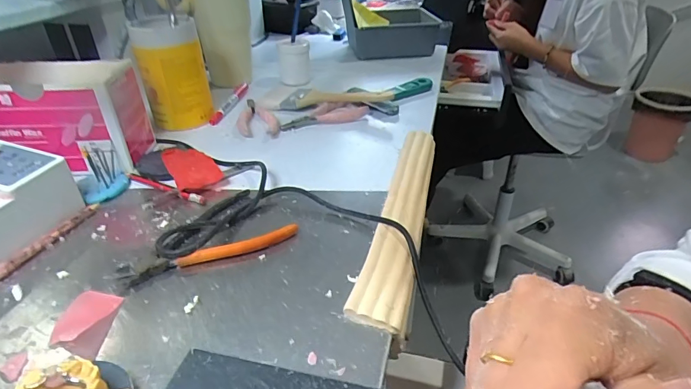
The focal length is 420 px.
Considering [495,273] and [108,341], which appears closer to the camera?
[108,341]

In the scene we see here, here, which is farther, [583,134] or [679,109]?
[679,109]

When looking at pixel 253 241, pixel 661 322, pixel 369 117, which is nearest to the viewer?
pixel 661 322

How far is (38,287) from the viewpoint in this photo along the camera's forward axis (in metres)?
0.33

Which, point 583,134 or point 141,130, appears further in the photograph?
point 583,134

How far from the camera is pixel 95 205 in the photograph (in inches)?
16.43

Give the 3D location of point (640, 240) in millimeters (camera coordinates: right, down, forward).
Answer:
(1328, 207, 1888)

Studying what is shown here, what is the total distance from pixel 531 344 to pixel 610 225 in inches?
80.12

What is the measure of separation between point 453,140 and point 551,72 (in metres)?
0.31

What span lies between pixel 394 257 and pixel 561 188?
1.72 m

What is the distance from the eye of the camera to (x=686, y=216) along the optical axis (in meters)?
1.95

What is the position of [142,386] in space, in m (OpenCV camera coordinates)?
(-0.128, 0.121, 0.264)

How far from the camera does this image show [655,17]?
97.2 cm

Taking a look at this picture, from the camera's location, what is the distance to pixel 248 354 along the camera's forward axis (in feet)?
0.93

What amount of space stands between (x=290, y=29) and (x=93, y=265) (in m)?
0.79

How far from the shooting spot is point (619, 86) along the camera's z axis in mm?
1020

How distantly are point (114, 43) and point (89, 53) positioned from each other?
67 mm

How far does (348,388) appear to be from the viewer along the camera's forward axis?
172 mm

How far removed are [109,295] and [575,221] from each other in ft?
6.22

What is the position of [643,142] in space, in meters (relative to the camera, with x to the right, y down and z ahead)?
(1.384, -0.244, 1.947)

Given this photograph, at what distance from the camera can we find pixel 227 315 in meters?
0.31

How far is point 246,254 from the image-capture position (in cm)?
36.1

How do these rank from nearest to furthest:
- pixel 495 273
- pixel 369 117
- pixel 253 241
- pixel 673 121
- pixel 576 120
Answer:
pixel 253 241, pixel 369 117, pixel 576 120, pixel 495 273, pixel 673 121
